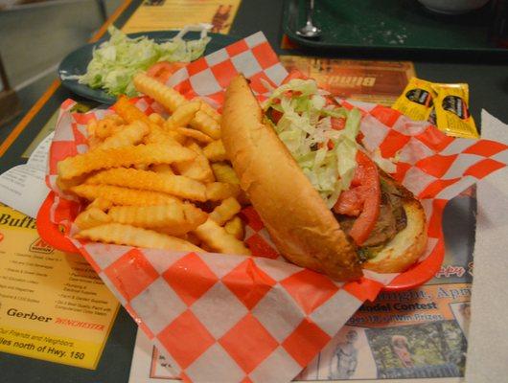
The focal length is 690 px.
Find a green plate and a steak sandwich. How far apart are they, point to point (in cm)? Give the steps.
Green plate: at (87, 50), depth ≈ 64.1 cm
Steak sandwich: at (319, 183), depth ≈ 39.8 cm
Gap across the image ≈ 22.9 cm
Depth gap = 64.1 - 39.8 = 24.3 cm
Total distance = √(gap across the image² + depth gap²) = √(22.9² + 24.3²) = 33.4 cm
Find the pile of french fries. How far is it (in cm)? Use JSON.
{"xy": [156, 178], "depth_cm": 41.0}
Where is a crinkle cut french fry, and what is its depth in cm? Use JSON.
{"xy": [122, 158], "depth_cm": 41.7}
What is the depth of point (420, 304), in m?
0.402
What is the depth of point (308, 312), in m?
0.366
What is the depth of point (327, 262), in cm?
37.3
